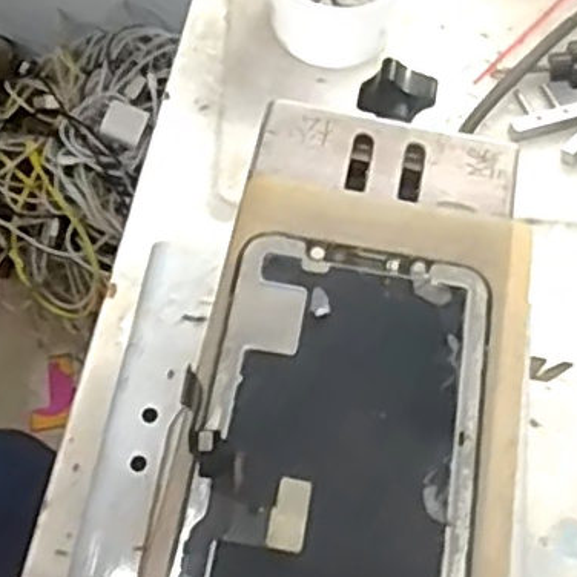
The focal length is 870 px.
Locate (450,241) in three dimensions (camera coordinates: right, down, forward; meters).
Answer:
(0.044, -0.013, 0.234)

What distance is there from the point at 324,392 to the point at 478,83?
0.854ft

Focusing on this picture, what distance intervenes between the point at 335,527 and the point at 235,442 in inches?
1.19

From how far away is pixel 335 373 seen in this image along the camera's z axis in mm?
218

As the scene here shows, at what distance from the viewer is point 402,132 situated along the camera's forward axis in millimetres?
249

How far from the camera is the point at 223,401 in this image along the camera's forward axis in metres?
0.214

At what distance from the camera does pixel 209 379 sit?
8.50 inches

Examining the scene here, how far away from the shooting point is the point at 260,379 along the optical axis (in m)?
0.217

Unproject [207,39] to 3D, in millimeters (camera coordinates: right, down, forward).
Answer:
(-41, -127, 437)

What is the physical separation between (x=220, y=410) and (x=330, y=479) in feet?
0.101

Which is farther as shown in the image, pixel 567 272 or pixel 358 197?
pixel 567 272

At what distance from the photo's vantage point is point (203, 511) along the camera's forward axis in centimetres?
20.5

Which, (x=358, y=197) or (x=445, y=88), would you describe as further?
(x=445, y=88)

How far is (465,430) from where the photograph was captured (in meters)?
0.213

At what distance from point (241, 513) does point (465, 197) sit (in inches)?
4.08

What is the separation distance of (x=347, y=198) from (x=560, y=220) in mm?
201

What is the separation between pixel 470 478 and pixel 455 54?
0.924 feet

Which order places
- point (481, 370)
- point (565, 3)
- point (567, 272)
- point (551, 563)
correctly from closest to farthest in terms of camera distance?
point (481, 370) < point (551, 563) < point (567, 272) < point (565, 3)

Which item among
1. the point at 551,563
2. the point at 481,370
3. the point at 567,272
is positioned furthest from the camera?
the point at 567,272

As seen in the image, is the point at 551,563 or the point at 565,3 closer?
the point at 551,563

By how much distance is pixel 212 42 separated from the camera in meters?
0.437

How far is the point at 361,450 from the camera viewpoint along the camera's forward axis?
0.692ft

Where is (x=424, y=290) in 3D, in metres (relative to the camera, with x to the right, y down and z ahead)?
(0.035, 0.000, 0.226)
